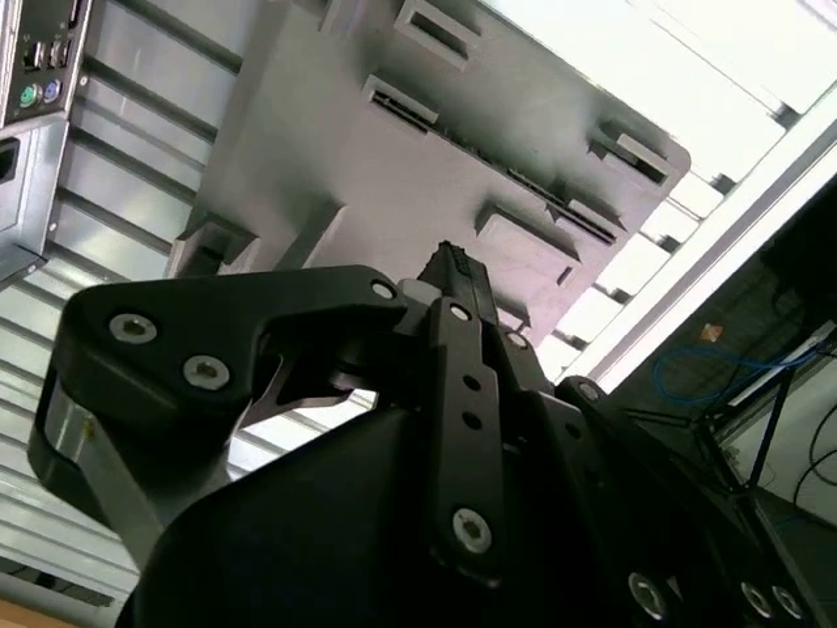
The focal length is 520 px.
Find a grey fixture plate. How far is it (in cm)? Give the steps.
Pixel: (311, 144)
Opposite edges: (231, 100), (651, 210)
Span in pixels = √((651 − 231)² + (210 − 100)²) = 434 px
Physical span ≈ 22.4 cm
Distance from the camera = focal length × physical span / span in pixels = 520 × 22.4 / 434 = 26.8 cm
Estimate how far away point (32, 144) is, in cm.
26.8
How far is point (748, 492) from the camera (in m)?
1.033
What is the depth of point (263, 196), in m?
0.284
